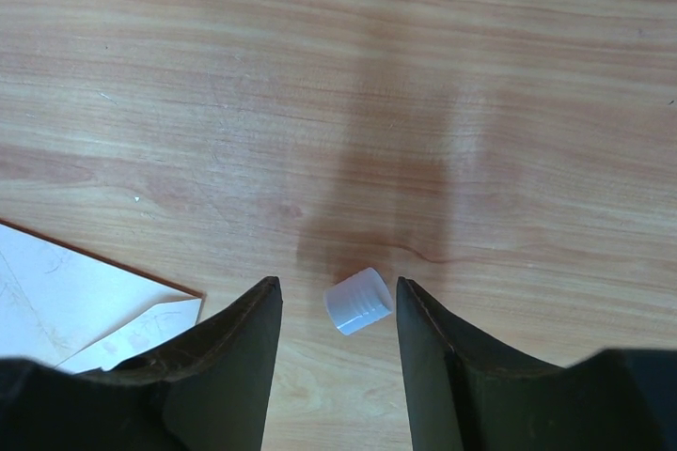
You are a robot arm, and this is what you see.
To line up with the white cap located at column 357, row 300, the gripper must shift right.
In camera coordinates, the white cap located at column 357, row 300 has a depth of 6.2 inches.
